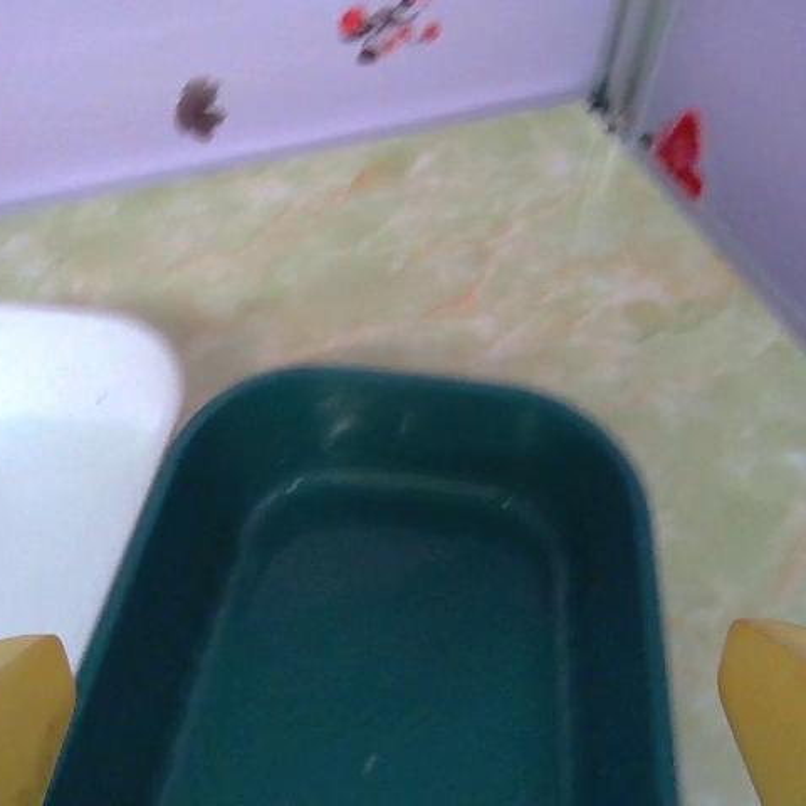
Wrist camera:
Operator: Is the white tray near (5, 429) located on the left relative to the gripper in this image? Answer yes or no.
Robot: yes
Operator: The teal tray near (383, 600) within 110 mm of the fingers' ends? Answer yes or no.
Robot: no
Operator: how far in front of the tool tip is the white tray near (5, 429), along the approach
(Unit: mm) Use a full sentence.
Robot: Counting only the direction the gripper points, the white tray near (5, 429) is ahead of the jaw tips by 207 mm.
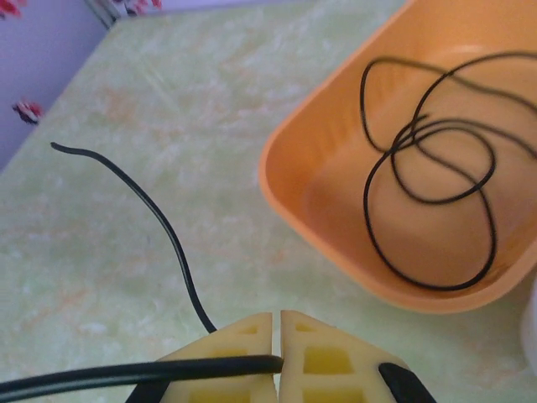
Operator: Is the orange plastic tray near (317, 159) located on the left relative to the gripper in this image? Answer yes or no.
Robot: no
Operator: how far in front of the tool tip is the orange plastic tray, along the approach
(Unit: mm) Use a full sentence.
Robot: Counting only the direction the gripper points, the orange plastic tray is ahead of the jaw tips by 185 mm.
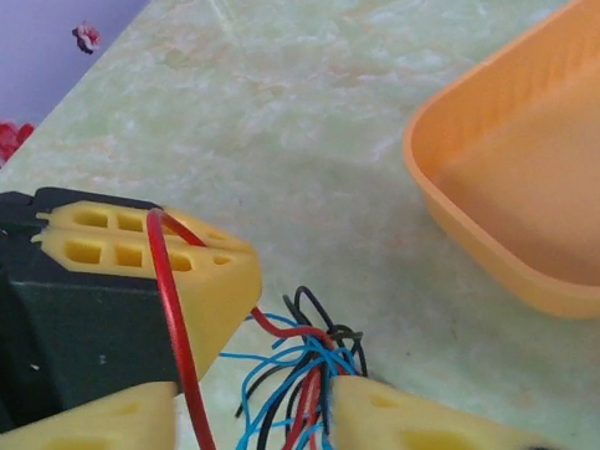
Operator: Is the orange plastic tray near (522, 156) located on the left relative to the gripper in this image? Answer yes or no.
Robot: no
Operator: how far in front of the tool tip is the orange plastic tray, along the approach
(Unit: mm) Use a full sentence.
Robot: Counting only the direction the gripper points, the orange plastic tray is ahead of the jaw tips by 256 mm.
